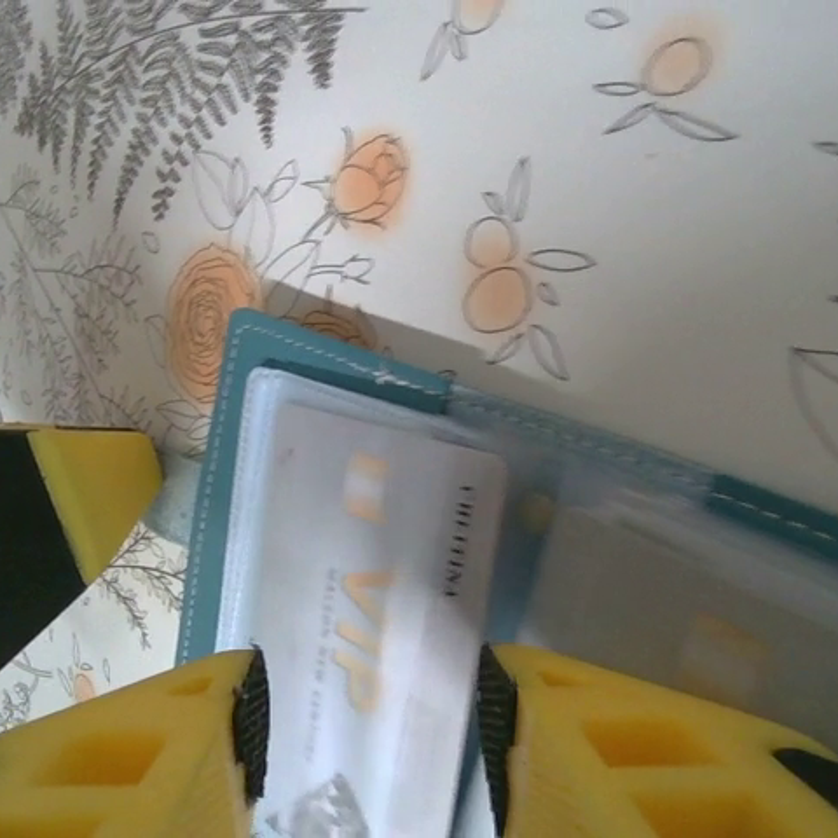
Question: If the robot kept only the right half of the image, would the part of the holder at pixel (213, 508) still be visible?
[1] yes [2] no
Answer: 2

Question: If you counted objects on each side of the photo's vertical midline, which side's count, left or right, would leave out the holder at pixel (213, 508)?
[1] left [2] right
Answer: 2

